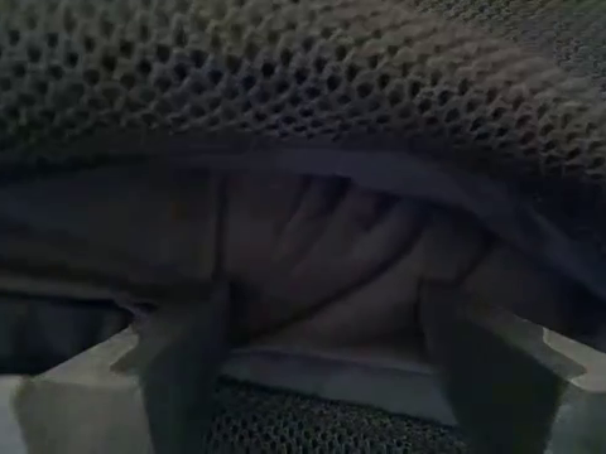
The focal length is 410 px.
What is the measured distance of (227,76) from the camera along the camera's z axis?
66mm

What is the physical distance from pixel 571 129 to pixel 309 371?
79 millimetres

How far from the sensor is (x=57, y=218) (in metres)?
0.088

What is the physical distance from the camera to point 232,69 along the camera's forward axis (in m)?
0.066

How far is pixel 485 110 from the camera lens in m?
0.075

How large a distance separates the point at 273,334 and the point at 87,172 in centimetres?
5.7

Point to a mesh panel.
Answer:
(303,76)

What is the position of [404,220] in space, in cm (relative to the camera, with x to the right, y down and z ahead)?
(2.6, -0.2, 10.4)

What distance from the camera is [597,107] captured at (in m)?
0.079

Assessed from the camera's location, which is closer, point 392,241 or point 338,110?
point 338,110

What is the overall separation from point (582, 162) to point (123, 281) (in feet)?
0.326

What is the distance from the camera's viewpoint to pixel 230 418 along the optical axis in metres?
0.099

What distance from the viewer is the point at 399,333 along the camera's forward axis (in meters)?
0.108

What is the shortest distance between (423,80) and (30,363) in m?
0.101

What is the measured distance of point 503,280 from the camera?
10.9 cm

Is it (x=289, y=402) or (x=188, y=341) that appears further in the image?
(x=289, y=402)

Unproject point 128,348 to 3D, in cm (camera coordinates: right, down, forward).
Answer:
(-2.8, 2.0, 6.5)
